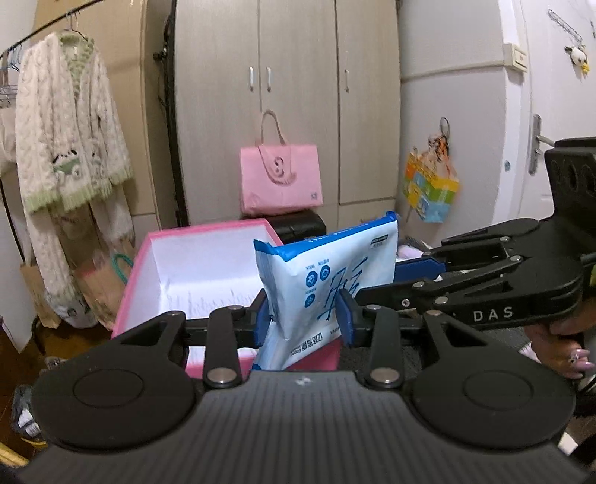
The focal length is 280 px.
Prompt: Now find how far the spot at pixel column 331, row 82 is from the spot at pixel column 228, row 370.
A) 124.4 cm
B) 39.6 cm
C) 22.3 cm
D) 70.2 cm
Response: A) 124.4 cm

Prompt: How much distance separates the camera from the spot at pixel column 247, row 223?
A) 29.9 cm
B) 45.4 cm
C) 19.7 cm
Response: B) 45.4 cm

Prompt: Depth estimate for the spot at pixel column 341, row 110, please.
A) 115.2 cm
B) 218.7 cm
Response: A) 115.2 cm

Prompt: Do you think the spot at pixel column 331, row 82 or the spot at pixel column 228, row 370 is closer to the camera?
A) the spot at pixel column 228, row 370
B) the spot at pixel column 331, row 82
Response: A) the spot at pixel column 228, row 370

Prompt: How far into the scene is the spot at pixel column 63, row 246, counting from the camera?
A) 99.7 cm
B) 50.0 cm
C) 25.1 cm
D) 12.6 cm
Response: A) 99.7 cm

Prompt: How far are the spot at pixel column 236, row 136 and the spot at pixel column 318, row 301 from each other?
A) 64.3 cm
B) 39.4 cm
C) 105.0 cm
Response: C) 105.0 cm

Prompt: Tell me how far it is between the spot at pixel column 247, row 223 and the spot at pixel column 341, row 110.
A) 58.6 cm
B) 91.3 cm
Response: B) 91.3 cm

